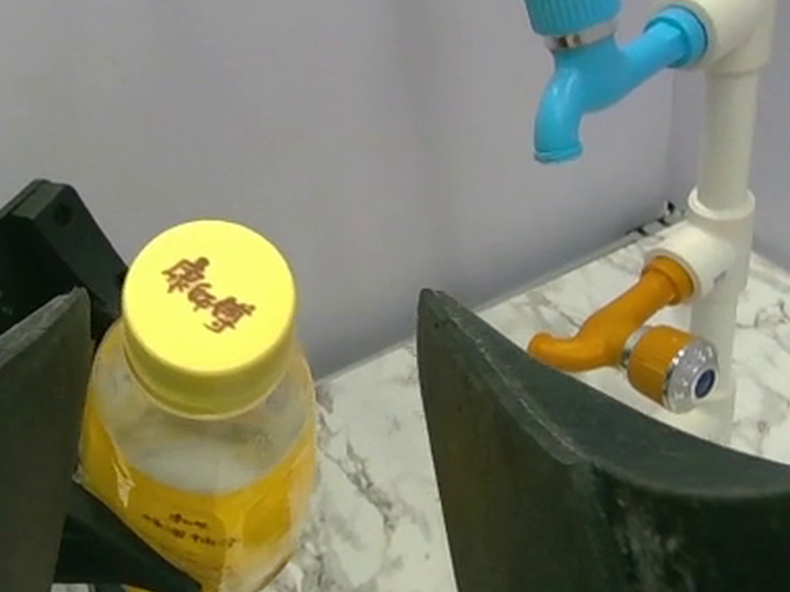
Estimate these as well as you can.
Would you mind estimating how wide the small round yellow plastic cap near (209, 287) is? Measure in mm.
It measures about 28 mm.
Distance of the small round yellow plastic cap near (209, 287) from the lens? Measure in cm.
About 13.5 cm.
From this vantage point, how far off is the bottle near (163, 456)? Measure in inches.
It's roughly 7.5 in from the lens.
